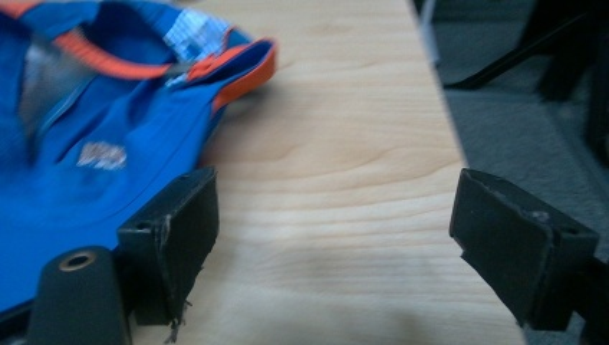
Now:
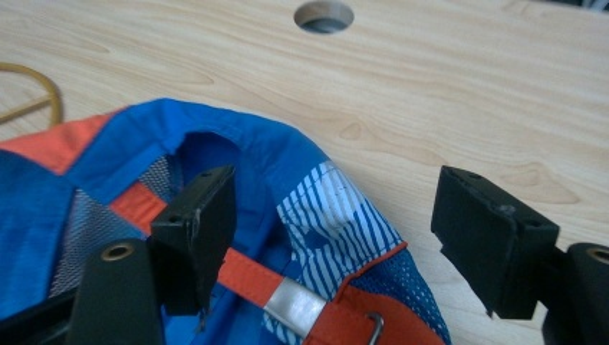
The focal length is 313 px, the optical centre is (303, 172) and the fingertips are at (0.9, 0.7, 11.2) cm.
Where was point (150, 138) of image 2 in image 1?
[75, 13]
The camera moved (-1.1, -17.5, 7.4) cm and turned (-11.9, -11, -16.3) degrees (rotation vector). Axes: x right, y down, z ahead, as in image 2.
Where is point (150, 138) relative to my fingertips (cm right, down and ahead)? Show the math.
In image 1: (75, 13)
Lens distortion: small
With the camera's turn undone = (75, 13) rotated by (11.9, 11, 16.3) degrees = (192, -111)
Disparity in y = -111 - 138 = -249 px
Pixels from centre = -111 - 172 = -283 px
Depth = (focal length × move down - pixels from centre × move ahead) / disparity = (313 × (-17.5) - (-283) × 7.4) / (-249) = (-5477.5 - (-2094.2)) / (-249) = -3383.3 / (-249) = 13.6 cm
Right of the camera = (x - centre x) × depth / focal length = (150 - 303) × 13.6 / 313 = -6.6 cm
Down from the camera = (y - centre y) × depth / focal length = (138 - 172) × 13.6 / 313 = -1.5 cm
From the fingertips = (right, down, depth) - fingertips = (-6.6, -1.5, 13.6) - (0.9, 0.7, 11.2) = (-7.5, -2.2, 2.4) cm
Between the fingers? no
